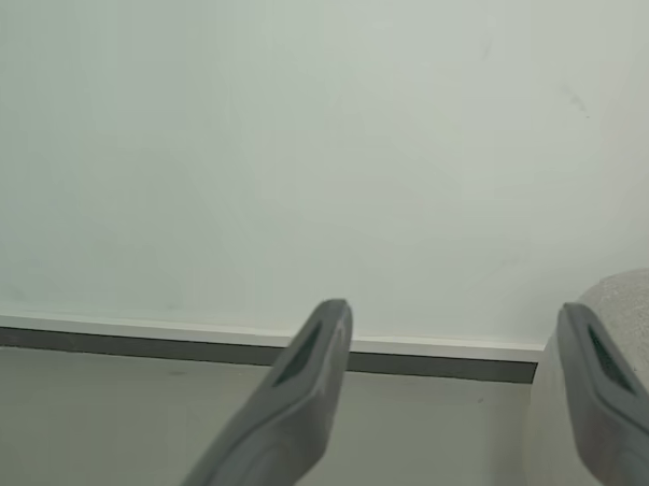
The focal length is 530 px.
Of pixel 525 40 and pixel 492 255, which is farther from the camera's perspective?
pixel 492 255

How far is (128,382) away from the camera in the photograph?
886mm

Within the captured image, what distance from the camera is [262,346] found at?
864 millimetres

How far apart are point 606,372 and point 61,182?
856 mm

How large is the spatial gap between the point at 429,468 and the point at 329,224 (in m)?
0.354

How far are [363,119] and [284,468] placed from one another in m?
0.613

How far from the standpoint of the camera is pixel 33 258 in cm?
90.6

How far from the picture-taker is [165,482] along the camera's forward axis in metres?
0.701

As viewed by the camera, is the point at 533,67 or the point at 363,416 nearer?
the point at 533,67

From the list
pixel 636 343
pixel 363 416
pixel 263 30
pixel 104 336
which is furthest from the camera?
pixel 104 336

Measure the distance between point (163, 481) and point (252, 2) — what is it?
58.8cm

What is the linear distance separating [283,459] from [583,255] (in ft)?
2.191

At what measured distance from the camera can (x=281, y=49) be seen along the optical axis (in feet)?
2.152

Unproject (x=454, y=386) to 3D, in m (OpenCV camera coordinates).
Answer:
(0.196, 0.224, 0.780)

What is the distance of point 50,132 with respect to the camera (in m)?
0.797

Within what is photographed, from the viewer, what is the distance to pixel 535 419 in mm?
466

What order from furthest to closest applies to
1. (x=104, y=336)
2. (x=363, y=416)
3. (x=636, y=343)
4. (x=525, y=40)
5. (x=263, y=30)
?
(x=104, y=336) > (x=363, y=416) > (x=263, y=30) > (x=525, y=40) > (x=636, y=343)

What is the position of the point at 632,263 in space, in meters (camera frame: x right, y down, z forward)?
(0.406, 0.025, 0.629)

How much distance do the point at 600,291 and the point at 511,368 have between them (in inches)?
14.83

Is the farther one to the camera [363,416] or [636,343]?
[363,416]

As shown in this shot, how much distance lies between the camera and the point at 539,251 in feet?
2.184

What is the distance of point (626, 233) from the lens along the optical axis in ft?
2.029

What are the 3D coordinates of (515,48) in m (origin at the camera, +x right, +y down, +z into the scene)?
(0.211, -0.221, 0.572)
